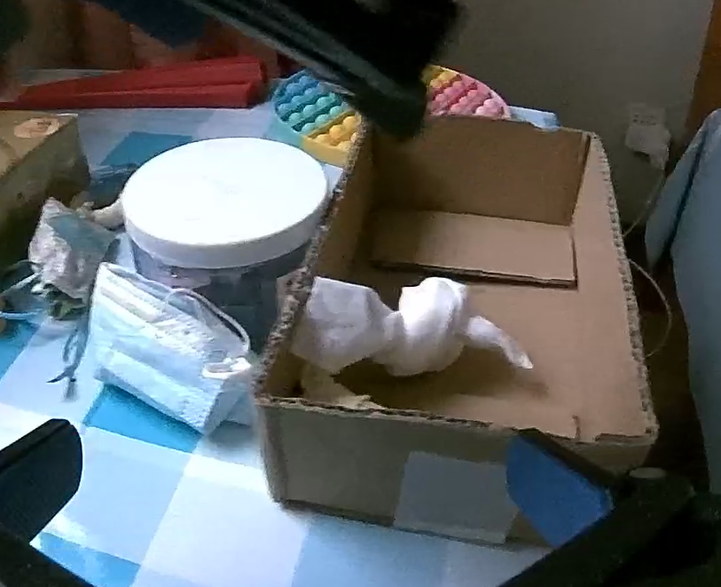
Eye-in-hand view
Let me know the depth of the spot at pixel (265, 408).
8.1 inches
What's the range from the camera to the spot at pixel (519, 239)?
15.0 inches
Estimate depth: the spot at pixel (565, 56).
44.4 inches
Is the spot at pixel (662, 218) less than 20 inches out from the lens?
nope
How far from the camera would you say the spot at pixel (556, 376) is?
11.9 inches
When you look at this picture and think about how far things are from the camera, which would you say is nearer, the spot at pixel (534, 10) or the spot at pixel (10, 360)?
the spot at pixel (10, 360)
If you measured straight from the spot at pixel (519, 239) to the spot at pixel (534, 10) with a ruler, what would you get?
34.7 inches
